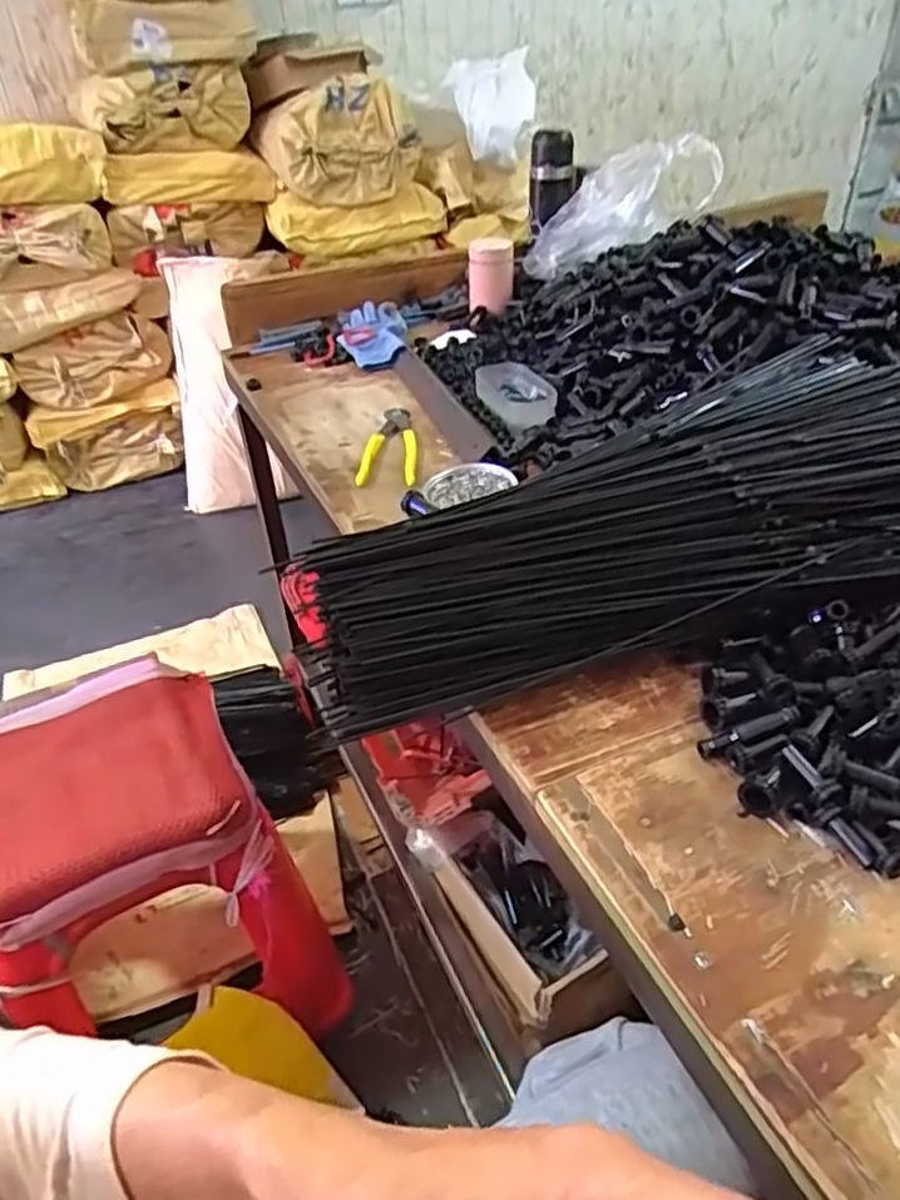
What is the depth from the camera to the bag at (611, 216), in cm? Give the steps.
Opposite edges: (523, 261), (724, 165)
Real span across the view ≈ 30.9 cm
Apparent span = √((724 − 523)² + (261 − 165)²) = 223 px
Focal length ≈ 780 px
Depth = focal length × real span ÷ apparent span = 780 × 30.9 ÷ 223 = 108.1 cm
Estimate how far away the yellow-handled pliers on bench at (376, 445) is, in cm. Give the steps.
Opposite edges: (406, 410), (407, 487)
Real span across the view ≈ 8.5 cm
Apparent span = √((407 − 406)² + (487 − 410)²) = 77 px
Depth = focal length × real span ÷ apparent span = 780 × 8.5 ÷ 77 = 86.1 cm
